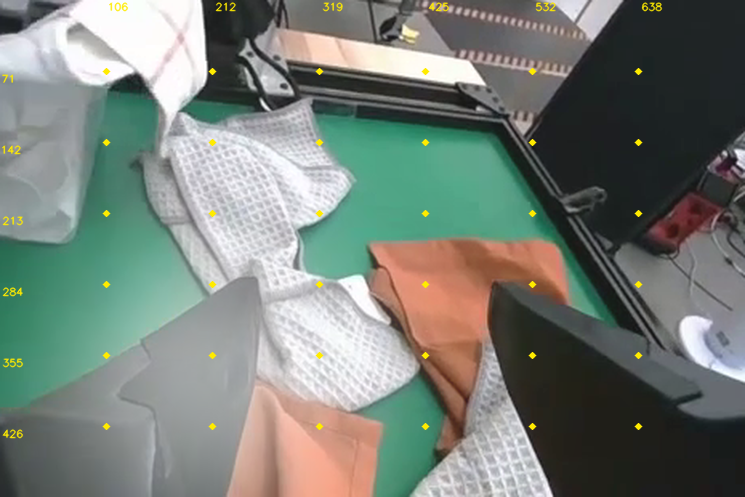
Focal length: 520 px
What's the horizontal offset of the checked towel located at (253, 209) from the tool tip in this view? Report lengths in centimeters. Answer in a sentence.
That's 7.5 cm to the left.
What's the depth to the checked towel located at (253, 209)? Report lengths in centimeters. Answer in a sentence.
I'd estimate 41.2 cm.
